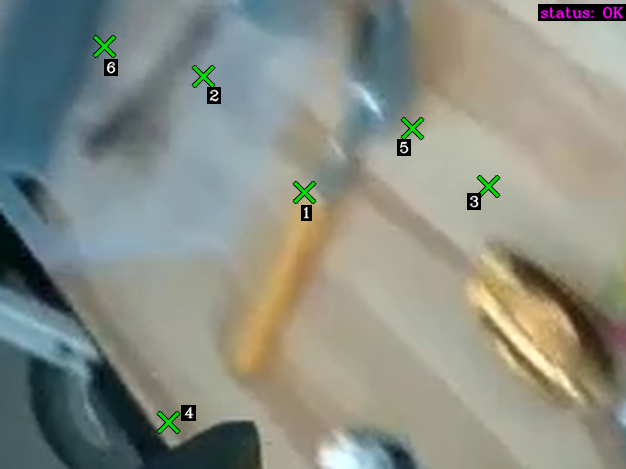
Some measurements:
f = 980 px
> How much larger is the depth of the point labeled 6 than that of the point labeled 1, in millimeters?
120
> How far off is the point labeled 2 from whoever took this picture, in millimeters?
512
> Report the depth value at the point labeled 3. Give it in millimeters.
378
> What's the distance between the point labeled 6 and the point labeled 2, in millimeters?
90
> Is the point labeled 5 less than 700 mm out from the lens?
yes
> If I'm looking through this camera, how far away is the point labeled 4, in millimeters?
519
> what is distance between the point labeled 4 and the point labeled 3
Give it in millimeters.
229
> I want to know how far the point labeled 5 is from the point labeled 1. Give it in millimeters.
68
